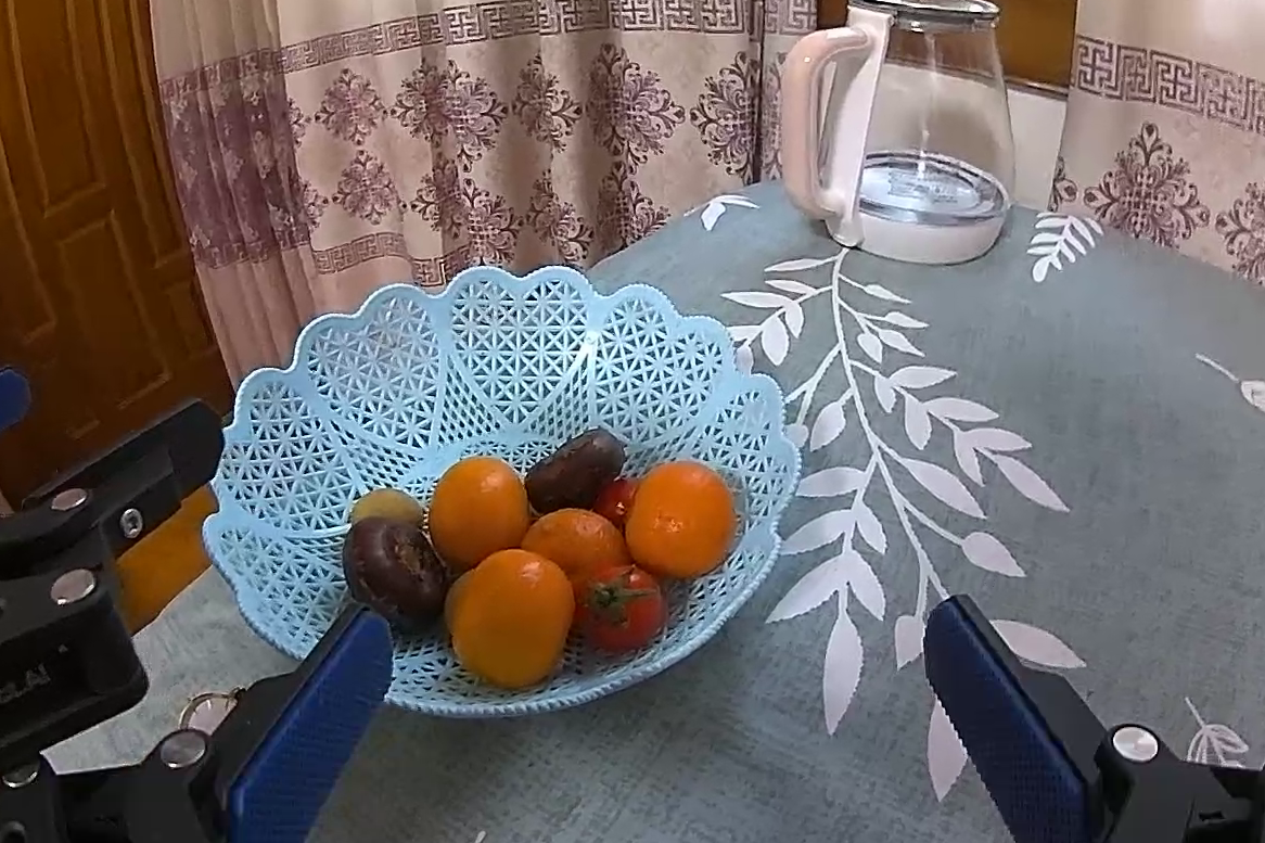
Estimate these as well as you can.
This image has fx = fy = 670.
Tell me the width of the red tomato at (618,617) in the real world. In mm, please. Something like 26 millimetres.
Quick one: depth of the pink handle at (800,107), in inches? I'd estimate 15.0 inches.
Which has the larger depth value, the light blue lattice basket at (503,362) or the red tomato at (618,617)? I think the light blue lattice basket.
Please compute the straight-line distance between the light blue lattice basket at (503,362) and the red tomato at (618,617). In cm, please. About 16.1 centimetres apart.
